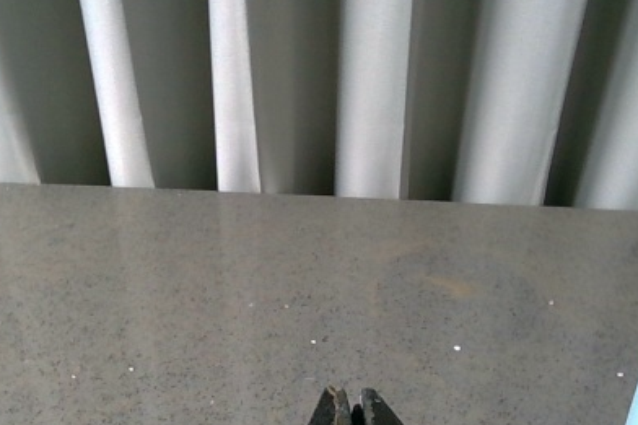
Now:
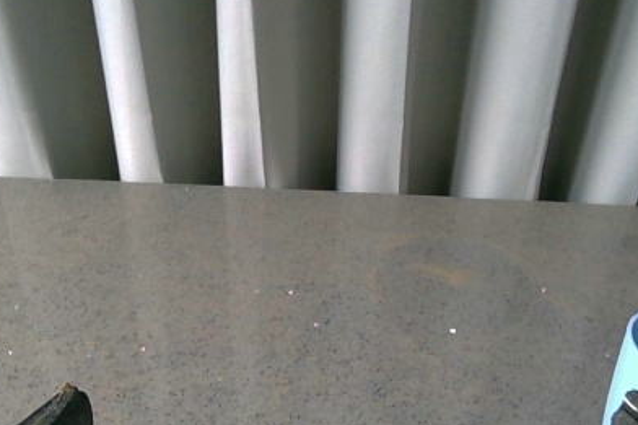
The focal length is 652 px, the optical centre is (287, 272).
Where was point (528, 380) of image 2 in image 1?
[536, 402]
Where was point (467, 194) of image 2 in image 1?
[471, 199]
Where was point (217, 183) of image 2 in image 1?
[211, 188]
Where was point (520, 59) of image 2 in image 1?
[526, 60]
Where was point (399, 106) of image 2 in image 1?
[400, 109]
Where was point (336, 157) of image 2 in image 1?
[334, 160]
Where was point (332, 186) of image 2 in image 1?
[330, 191]
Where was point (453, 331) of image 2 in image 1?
[457, 348]
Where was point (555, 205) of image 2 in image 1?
[562, 211]
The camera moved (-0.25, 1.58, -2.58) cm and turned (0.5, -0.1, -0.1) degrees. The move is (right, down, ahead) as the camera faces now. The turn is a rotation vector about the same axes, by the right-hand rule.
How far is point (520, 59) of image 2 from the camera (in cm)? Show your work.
Match in image 1: (526, 60)
Lens distortion: small
Corrected for the turn = (526, 60) rotated by (-0.5, 0.1, 0.1) degrees = (527, 67)
Parallax in y = 67 - 59 = 8 px, too small to triangulate
Depth by eye ~ 62.9 cm
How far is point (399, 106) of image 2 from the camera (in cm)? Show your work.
Match in image 1: (400, 109)
Lens distortion: small
Corrected for the turn = (400, 109) rotated by (-0.5, 0.1, 0.1) degrees = (401, 115)
Parallax in y = 115 - 106 = 9 px, too small to triangulate
Depth by eye ~ 66.6 cm
